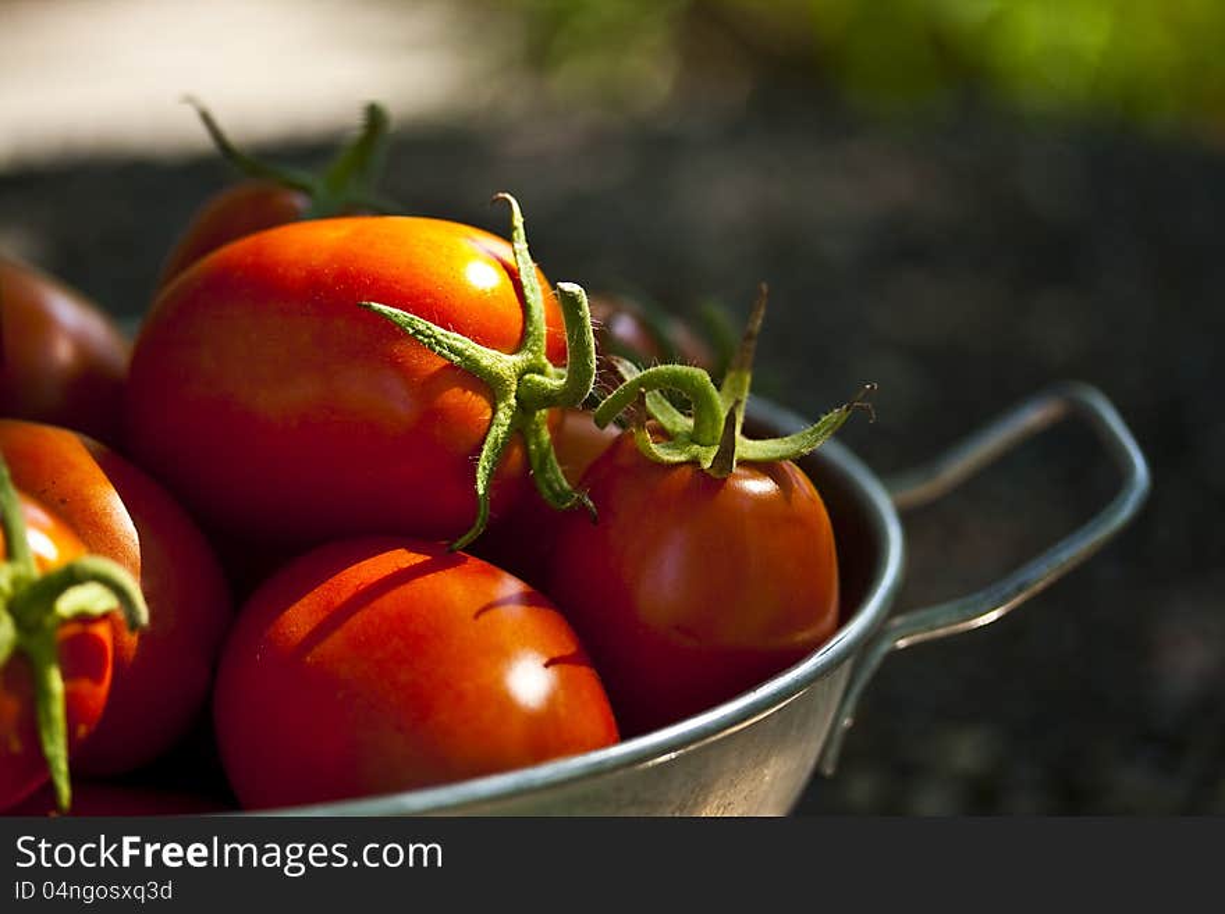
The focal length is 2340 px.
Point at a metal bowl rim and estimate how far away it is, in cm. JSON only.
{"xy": [705, 721], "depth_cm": 31.0}
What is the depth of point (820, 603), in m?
0.34
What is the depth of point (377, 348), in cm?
33.1
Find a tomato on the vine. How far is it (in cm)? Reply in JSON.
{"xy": [355, 381], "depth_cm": 33.1}
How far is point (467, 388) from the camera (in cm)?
33.0
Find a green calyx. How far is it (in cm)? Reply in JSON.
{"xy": [519, 377], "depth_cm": 33.1}
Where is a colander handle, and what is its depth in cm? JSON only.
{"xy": [1023, 575], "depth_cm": 36.5}
